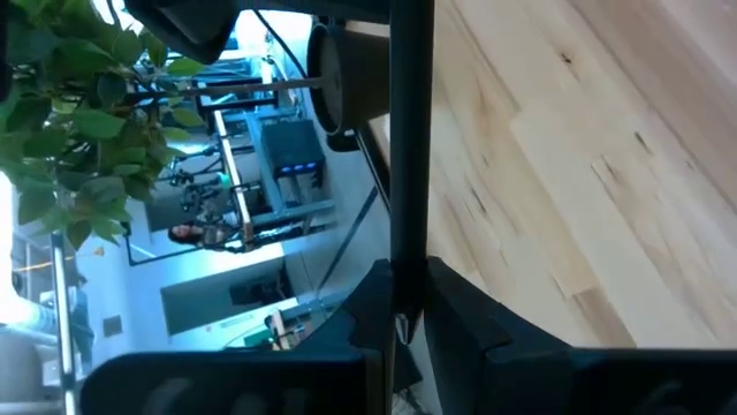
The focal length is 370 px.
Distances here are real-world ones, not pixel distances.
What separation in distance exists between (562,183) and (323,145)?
3.184m

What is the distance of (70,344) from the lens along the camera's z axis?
3289 mm

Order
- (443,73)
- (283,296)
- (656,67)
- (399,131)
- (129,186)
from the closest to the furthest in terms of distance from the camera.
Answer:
(399,131)
(656,67)
(129,186)
(443,73)
(283,296)

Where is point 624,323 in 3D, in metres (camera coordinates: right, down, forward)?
(0.179, 0.080, 0.262)

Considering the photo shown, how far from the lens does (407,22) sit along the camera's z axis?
0.084m

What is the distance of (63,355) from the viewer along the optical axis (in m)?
3.246

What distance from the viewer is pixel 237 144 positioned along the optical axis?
351.7 cm

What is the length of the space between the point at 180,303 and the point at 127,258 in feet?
2.208

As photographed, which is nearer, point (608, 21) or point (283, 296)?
point (608, 21)

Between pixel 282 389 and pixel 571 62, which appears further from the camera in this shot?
pixel 571 62

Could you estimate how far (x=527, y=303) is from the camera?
0.347 m

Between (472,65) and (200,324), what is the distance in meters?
4.186

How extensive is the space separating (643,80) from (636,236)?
0.322 ft

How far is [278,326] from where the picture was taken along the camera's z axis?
2709 mm

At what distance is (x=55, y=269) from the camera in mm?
3281

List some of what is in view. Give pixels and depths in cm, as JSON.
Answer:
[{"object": "dark pen", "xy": [410, 150], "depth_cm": 9.5}]

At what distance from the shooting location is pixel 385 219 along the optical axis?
2.536 metres

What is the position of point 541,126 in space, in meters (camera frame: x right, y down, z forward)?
(0.132, -0.066, 0.289)
